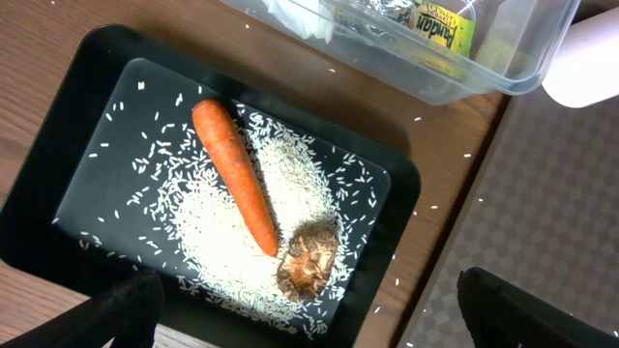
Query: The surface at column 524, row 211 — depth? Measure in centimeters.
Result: I'd estimate 29.0 cm.
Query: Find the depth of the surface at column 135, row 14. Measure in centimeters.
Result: Estimated at 26.3 cm.
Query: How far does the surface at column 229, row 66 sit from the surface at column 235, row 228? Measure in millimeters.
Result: Close to 139 mm.
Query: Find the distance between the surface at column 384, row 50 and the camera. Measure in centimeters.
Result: Around 21.8 cm.
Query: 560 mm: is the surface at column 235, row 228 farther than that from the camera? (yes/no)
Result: No
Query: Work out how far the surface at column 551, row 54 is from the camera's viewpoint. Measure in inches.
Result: Looks like 7.5 in.
